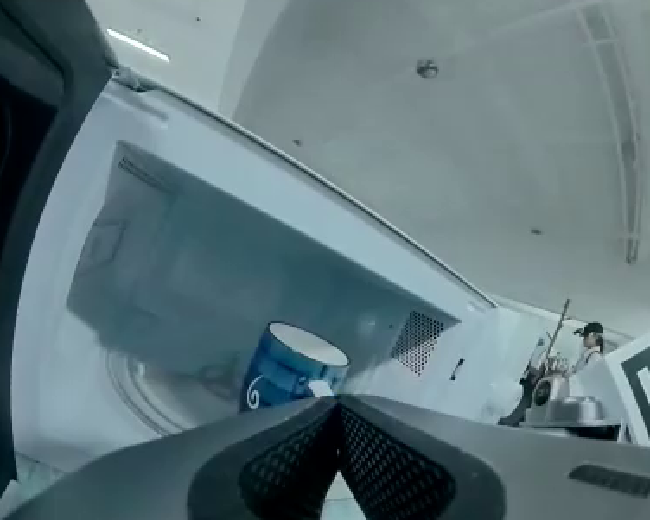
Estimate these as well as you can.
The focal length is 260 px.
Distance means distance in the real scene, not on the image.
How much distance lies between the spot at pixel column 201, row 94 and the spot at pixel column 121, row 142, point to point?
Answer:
About 5.19m.
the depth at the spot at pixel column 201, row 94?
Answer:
3.91m, roughly.
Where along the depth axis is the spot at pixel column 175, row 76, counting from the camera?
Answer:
About 3.63m.
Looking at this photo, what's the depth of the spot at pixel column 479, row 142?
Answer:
Roughly 2.78m from the viewpoint.
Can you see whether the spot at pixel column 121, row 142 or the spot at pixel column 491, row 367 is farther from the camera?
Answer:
The spot at pixel column 491, row 367.
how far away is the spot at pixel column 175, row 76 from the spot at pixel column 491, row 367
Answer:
Straight line: 5.46m.
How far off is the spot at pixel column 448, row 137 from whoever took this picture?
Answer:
2.97m from the camera.
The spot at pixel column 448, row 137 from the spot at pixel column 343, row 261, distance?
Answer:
Around 3.57m, point to point.
